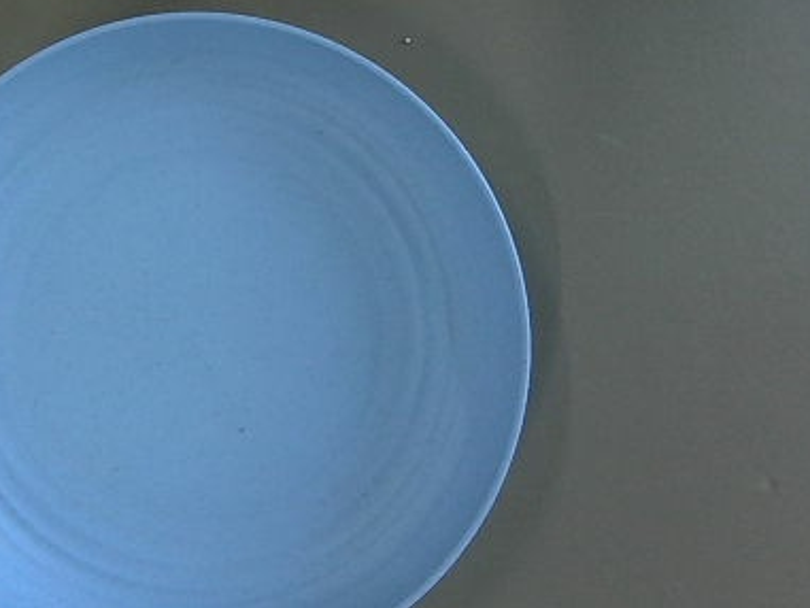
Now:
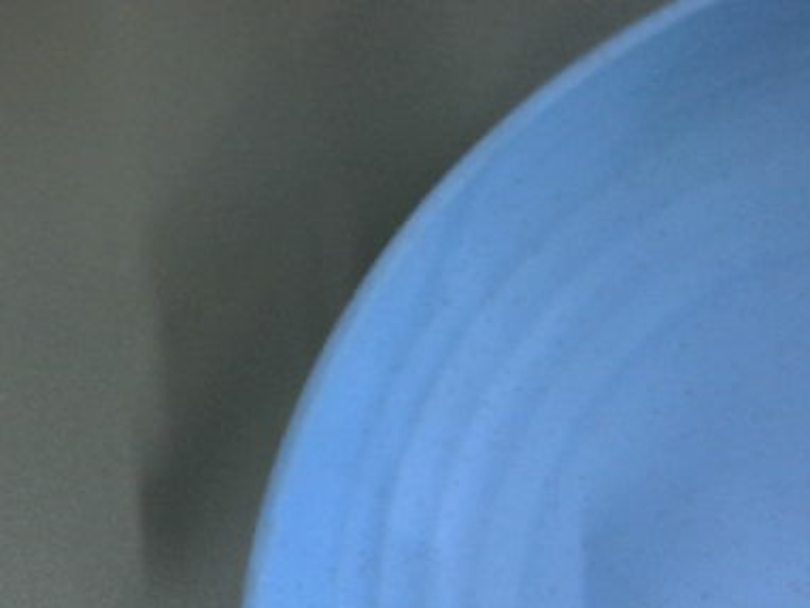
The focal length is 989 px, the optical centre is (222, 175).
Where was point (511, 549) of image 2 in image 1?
[13, 282]
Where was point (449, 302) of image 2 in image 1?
out of view
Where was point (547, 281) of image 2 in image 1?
[36, 160]
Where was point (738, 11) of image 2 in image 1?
[101, 46]
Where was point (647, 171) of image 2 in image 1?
[81, 114]
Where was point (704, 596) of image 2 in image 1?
[98, 309]
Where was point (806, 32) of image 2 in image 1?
[143, 59]
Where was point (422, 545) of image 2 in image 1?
out of view
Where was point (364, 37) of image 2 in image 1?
out of view
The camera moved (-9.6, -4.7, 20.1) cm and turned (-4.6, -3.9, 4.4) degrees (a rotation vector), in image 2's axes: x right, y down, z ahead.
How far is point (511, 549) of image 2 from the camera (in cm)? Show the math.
Match in image 1: (13, 282)
Lens distortion: small
Without the rotation = (13, 282) rotated by (4.6, 3.9, -4.4) degrees = (89, 214)
Parallax in x = 89 - 511 = -422 px
Pixels from centre = 89 - 222 = -133 px
Depth = (focal length * move right - pixels from centre * move ahead) / parallax = (989 * (-9.6) - (-133) * 20.1) / (-422) = (-9494.4 - (-2673.3)) / (-422) = -6821.1 / (-422) = 16.2 cm
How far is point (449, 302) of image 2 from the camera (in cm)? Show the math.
Match in image 1: out of view, so can't triangulate
Depth: about 15.4 cm
